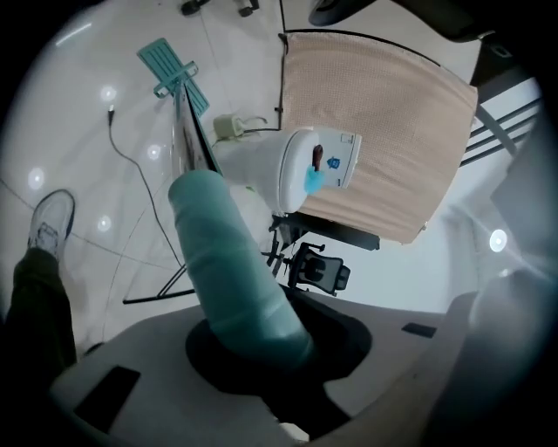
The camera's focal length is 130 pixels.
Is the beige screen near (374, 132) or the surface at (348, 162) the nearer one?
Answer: the surface at (348, 162)
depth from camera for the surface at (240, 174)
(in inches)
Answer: 21.0in
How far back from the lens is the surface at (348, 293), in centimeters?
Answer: 217.7cm
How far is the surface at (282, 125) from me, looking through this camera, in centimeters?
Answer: 112.9cm
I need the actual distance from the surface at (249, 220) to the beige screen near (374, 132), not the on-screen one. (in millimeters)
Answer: 1405mm
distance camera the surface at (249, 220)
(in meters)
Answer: 1.168m
